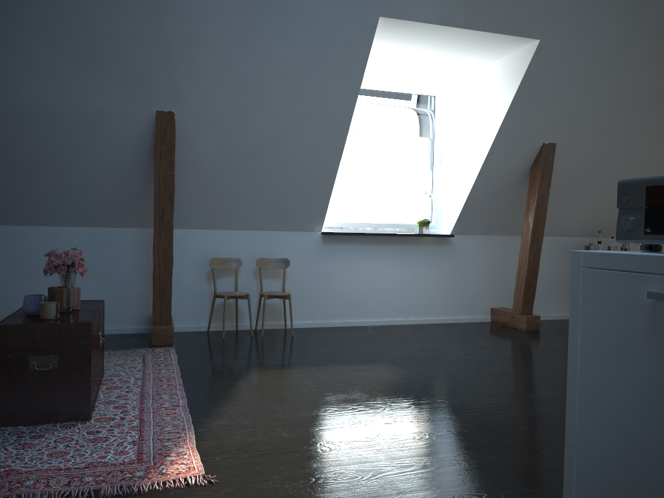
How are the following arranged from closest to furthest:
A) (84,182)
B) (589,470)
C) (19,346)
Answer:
(589,470) < (19,346) < (84,182)

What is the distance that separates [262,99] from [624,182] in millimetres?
3388

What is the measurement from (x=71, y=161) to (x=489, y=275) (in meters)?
4.31

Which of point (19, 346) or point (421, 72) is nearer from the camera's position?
point (19, 346)

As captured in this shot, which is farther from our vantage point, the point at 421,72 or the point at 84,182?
the point at 421,72

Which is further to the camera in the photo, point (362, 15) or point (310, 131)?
point (310, 131)

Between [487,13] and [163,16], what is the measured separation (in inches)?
96.7

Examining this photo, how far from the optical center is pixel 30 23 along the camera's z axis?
3.83 meters

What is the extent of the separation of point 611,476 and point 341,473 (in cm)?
107

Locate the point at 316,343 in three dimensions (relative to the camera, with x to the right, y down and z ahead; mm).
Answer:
(-135, 808, 4889)

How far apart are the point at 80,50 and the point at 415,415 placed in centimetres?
331

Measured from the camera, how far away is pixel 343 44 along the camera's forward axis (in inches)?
174

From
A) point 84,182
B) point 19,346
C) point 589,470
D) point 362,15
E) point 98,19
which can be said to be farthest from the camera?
point 84,182

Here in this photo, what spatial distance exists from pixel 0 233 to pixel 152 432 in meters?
3.08

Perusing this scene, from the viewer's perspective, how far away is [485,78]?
555 centimetres

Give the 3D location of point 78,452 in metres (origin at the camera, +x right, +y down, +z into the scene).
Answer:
(-1.07, 0.86, 2.43)

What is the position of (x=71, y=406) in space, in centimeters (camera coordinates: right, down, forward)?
(-127, 77, 281)

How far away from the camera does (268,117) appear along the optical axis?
4.71m

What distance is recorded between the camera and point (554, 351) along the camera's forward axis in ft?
15.7

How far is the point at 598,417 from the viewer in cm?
159

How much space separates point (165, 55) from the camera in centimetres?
418

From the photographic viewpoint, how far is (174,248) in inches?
208

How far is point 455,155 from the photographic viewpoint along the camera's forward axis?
607 centimetres
